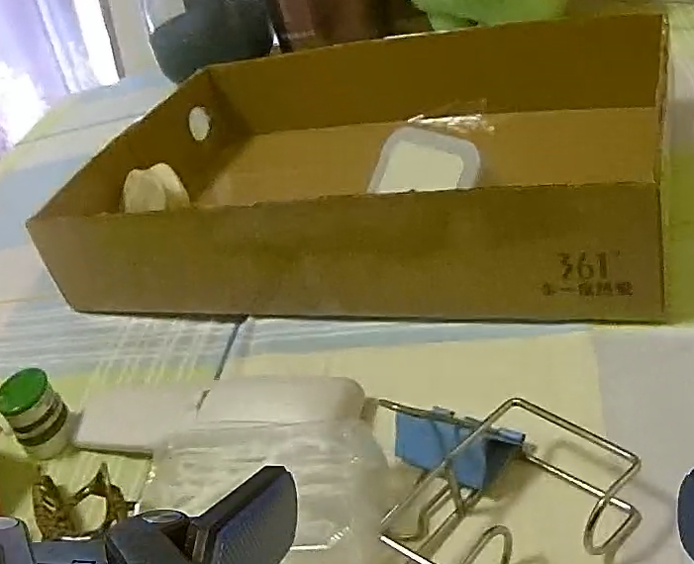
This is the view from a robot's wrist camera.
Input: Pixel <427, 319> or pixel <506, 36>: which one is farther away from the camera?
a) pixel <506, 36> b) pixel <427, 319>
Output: a
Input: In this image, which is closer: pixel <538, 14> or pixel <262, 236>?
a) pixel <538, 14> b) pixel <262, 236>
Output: b
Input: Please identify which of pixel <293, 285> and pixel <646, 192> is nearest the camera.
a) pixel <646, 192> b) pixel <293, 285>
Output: a
